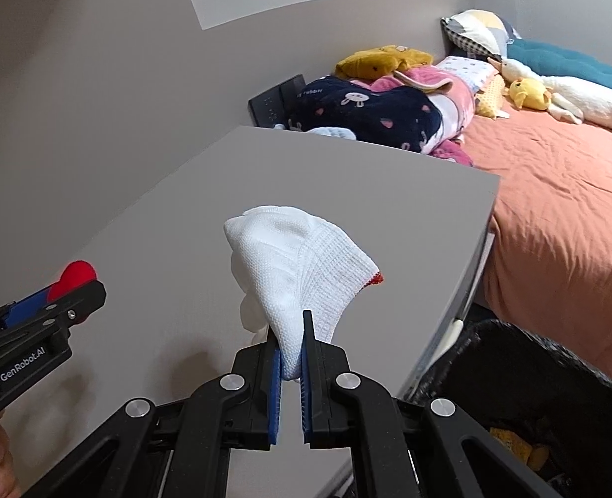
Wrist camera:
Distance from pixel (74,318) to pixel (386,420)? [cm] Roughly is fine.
17 cm

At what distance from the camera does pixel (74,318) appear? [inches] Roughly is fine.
5 in

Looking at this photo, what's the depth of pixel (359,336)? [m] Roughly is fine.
0.22 m

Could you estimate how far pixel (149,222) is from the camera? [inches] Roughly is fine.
16 in

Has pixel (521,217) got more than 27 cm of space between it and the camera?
yes

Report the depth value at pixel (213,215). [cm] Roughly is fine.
37 cm

